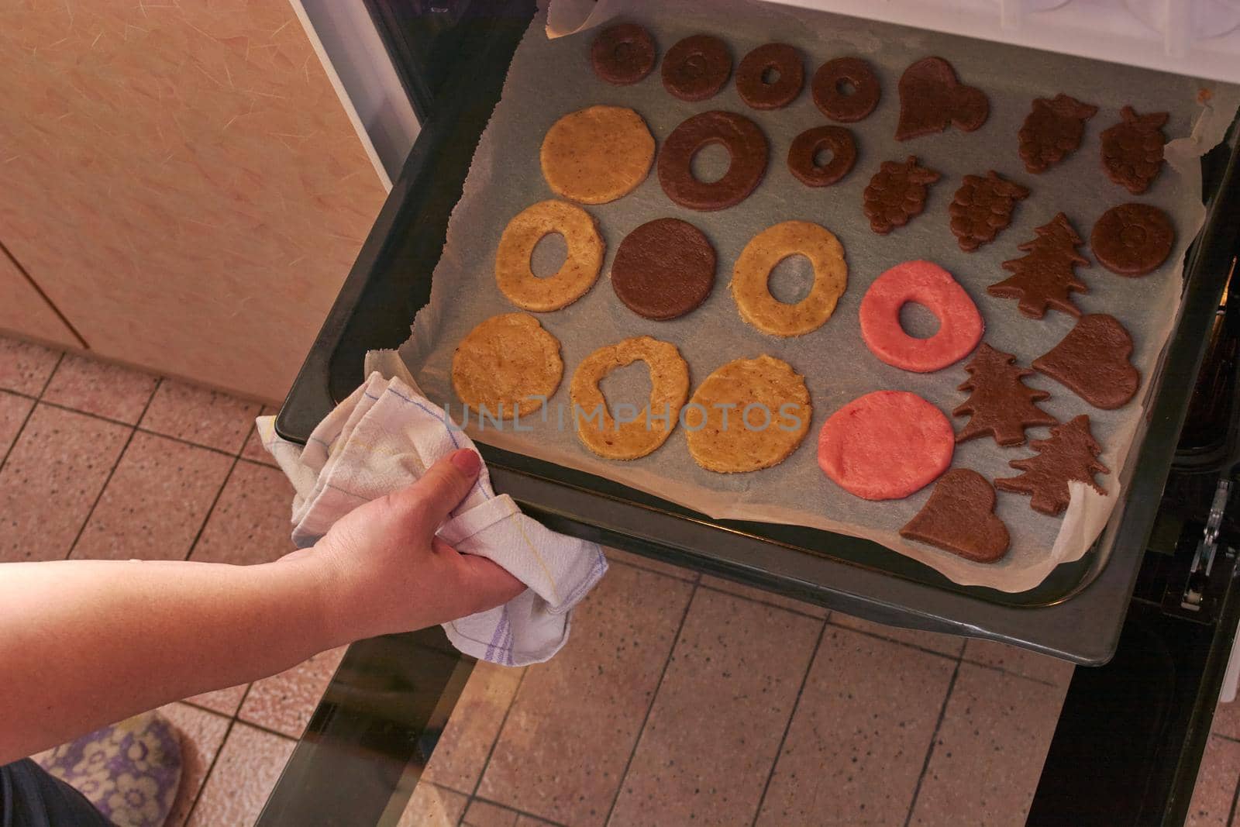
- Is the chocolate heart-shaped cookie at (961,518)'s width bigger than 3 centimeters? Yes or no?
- Yes
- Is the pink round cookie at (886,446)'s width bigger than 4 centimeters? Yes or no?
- Yes
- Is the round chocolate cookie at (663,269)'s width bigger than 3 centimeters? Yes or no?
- Yes
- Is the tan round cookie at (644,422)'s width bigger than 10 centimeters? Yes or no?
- No
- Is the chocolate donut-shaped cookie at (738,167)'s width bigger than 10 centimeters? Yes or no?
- No
